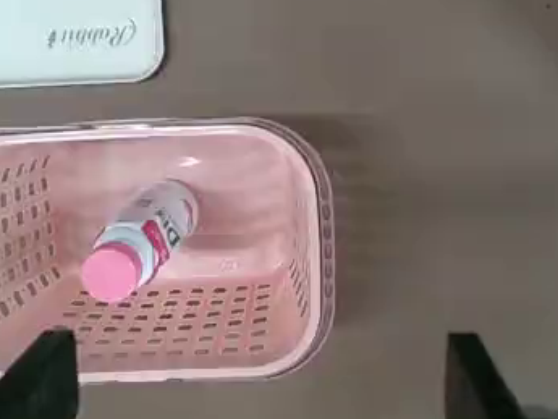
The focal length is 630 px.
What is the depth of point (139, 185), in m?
0.629
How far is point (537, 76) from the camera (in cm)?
61.9
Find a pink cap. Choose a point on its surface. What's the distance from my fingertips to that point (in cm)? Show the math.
Where the fingertips would meet: pixel (265, 342), depth ≈ 15.6 cm
Pink cap: pixel (110, 274), depth ≈ 43.2 cm
Ahead = object depth - fingertip depth = 43.2 - 15.6 = 27.6 cm
Right of the fingertips ≈ -12.2 cm
Down from the fingertips ≈ 4.3 cm
Distance = √(ahead² + right² + down²) = √(27.6² + (-12.2)² + 4.3²) = 30.5 cm
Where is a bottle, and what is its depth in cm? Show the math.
Position in the image: (151, 227)
Edge pixels: (115, 220), (162, 261)
Size in the image = √((162 - 115)² + (261 - 220)²) = 62 px
True size ≈ 4.6 cm
Depth = focal length · true size / size in the image = 630 · 4.6 / 62 = 46.7 cm
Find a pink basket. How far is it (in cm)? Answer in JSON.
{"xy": [21, 201], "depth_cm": 56.4}
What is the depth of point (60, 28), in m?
0.611
